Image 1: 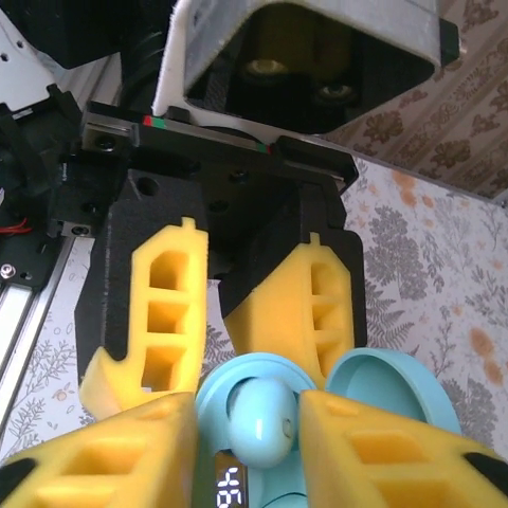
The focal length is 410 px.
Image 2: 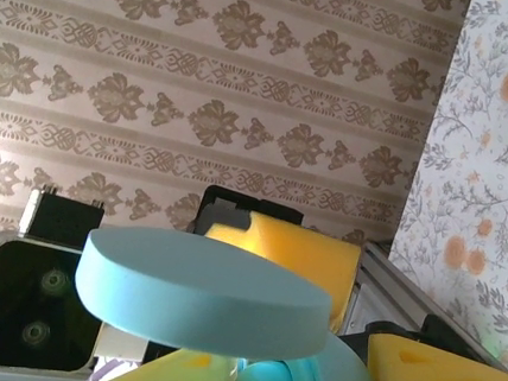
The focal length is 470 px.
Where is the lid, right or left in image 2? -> Left.
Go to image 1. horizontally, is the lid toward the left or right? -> Right.
